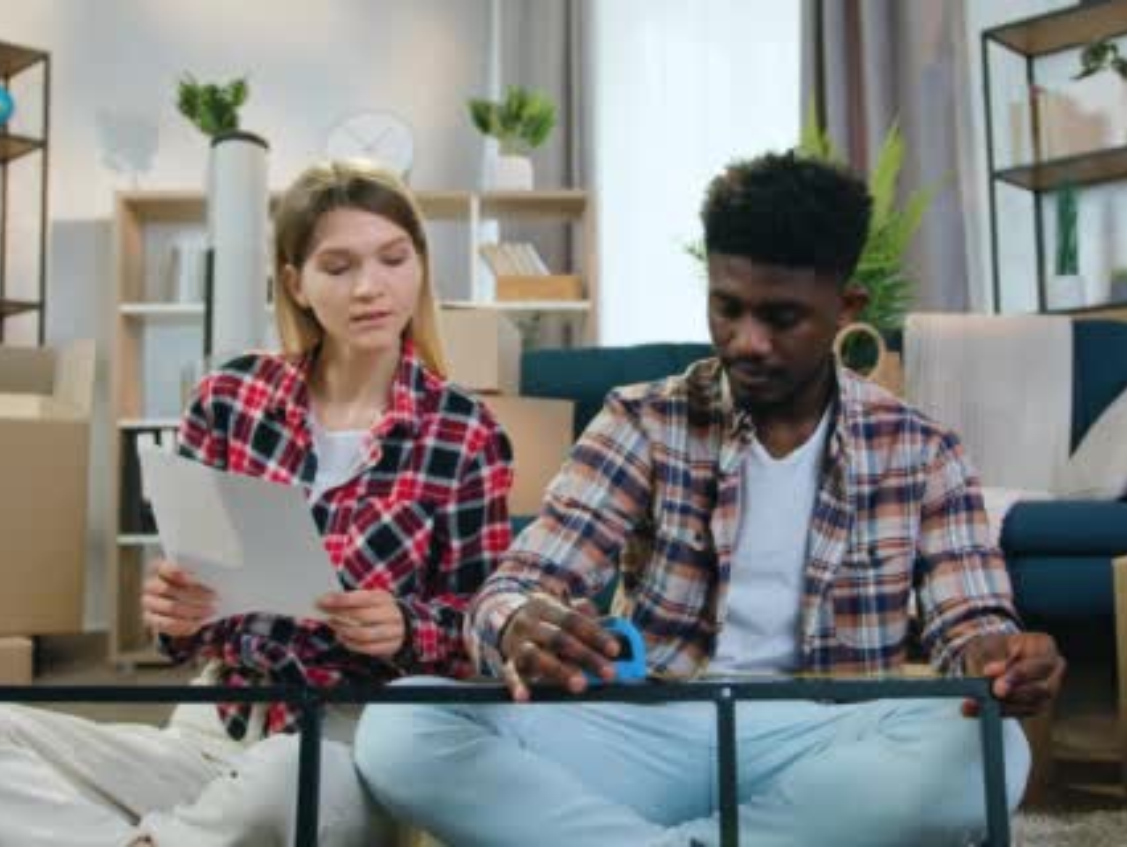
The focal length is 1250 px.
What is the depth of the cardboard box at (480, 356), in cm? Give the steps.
Edge pixels: (480, 308), (480, 393)
Physical size ≈ 17.0 cm
Size in pixels = 393 - 308 = 85 px
Depth = focal length × physical size / size in pixels = 1250 × 17.0 / 85 = 250.0 cm
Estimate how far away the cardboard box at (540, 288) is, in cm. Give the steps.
Edge pixels: (495, 289), (585, 287)
Physical size ≈ 27.3 cm
Size in pixels = √((585 - 495)² + (289 - 287)²) = 90 px
Depth = focal length × physical size / size in pixels = 1250 × 27.3 / 90 = 379.2 cm
